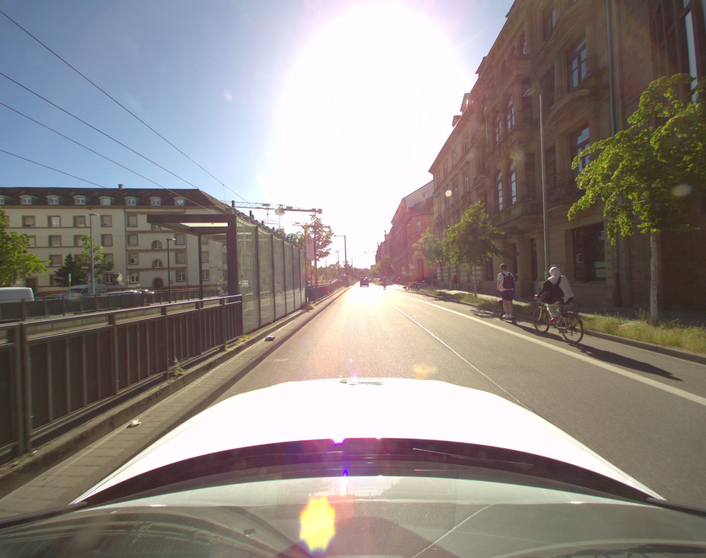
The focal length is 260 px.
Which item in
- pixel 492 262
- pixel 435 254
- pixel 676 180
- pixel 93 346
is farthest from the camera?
pixel 435 254

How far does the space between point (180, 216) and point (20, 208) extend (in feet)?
206

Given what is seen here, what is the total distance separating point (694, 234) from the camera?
350 inches

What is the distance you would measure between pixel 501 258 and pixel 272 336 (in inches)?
693

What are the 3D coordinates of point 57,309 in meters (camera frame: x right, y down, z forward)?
(-13.98, 1.49, 12.27)

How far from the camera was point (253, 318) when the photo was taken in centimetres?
643

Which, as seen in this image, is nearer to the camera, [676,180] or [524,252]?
[676,180]

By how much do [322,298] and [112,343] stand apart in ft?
48.8

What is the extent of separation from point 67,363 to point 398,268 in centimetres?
7546

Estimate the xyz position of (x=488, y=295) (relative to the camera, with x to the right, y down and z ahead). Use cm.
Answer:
(907, 125, 1836)

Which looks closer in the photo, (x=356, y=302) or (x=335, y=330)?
(x=335, y=330)

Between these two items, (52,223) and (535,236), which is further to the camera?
(52,223)

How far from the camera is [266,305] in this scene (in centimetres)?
754

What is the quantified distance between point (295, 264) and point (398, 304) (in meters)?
7.06

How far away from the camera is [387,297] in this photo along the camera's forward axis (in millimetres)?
21847

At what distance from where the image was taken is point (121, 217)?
145 feet

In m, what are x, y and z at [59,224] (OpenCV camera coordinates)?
(-48.67, -8.55, 43.08)

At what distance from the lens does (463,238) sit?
15.6 metres

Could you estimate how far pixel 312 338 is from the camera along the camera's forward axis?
6852mm

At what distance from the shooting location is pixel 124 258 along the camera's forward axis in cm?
4417

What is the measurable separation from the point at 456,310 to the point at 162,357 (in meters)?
11.7

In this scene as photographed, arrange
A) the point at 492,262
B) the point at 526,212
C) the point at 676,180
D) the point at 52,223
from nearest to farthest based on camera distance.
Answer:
the point at 676,180 → the point at 526,212 → the point at 492,262 → the point at 52,223

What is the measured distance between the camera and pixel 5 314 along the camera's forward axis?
10.5m
